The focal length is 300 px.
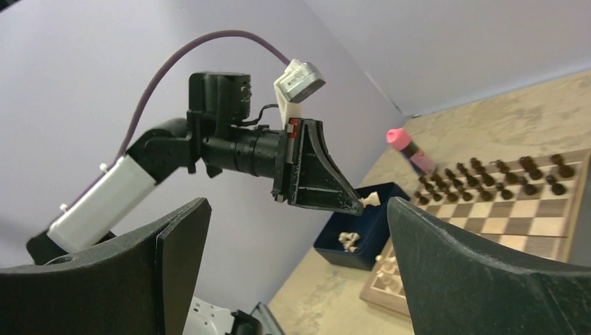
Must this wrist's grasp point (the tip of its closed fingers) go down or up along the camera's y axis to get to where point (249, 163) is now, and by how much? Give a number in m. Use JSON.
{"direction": "up", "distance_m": 0.026}

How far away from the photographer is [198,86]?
34.9 cm

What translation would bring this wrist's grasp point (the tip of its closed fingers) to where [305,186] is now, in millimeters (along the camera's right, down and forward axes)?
(7, 1, 202)

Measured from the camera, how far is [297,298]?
716 mm

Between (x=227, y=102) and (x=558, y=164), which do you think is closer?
(x=227, y=102)

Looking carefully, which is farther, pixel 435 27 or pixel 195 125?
pixel 435 27

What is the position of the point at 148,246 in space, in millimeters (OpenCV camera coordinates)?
(-46, 22, 90)

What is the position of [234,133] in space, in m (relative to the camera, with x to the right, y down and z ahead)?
(-0.080, -0.047, 0.364)

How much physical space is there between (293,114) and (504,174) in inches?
13.89

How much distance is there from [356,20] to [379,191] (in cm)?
48.4

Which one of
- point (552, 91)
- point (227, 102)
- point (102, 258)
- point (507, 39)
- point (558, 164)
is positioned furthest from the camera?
point (507, 39)

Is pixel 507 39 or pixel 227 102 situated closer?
pixel 227 102

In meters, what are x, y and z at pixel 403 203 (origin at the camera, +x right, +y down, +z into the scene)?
(0.044, 0.013, 0.130)

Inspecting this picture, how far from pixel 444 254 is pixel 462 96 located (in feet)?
2.722

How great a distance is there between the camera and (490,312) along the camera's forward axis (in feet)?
0.226

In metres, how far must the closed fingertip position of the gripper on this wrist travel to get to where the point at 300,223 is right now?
0.733

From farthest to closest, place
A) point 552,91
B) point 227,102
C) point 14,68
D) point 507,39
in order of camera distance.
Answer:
point 14,68 → point 507,39 → point 552,91 → point 227,102

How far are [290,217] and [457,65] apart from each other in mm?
579

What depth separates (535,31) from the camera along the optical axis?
0.569 metres

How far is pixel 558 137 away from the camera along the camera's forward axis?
47.5cm

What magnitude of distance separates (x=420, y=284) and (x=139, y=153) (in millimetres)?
356

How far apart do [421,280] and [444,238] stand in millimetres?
24

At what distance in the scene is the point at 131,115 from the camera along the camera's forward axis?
0.732 m

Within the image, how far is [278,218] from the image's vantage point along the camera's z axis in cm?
85.1

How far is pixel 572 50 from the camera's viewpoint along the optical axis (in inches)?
21.79

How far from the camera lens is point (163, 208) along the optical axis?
0.742m

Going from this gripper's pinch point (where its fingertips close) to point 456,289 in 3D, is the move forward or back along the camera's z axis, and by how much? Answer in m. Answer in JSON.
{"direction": "back", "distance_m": 0.065}
